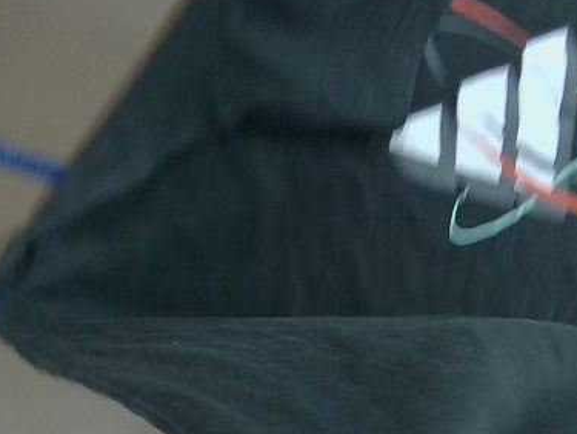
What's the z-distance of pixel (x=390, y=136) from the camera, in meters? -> around 0.418m
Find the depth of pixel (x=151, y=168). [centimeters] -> around 36.9cm
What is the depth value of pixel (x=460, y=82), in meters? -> around 0.425m
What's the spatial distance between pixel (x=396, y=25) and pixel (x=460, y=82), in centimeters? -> around 5.9cm
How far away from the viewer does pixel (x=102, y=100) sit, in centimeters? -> around 35.3cm
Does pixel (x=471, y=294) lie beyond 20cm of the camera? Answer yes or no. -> yes
